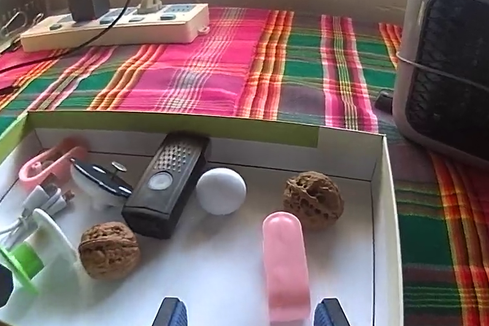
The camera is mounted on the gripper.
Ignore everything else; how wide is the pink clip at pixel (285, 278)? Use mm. Close to 18 mm.
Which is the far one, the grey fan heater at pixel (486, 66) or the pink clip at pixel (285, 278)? Probably the grey fan heater.
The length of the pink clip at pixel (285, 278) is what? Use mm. Roughly 48 mm at its longest.
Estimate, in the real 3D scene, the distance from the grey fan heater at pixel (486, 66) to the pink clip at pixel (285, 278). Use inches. It's about 6.7 in.
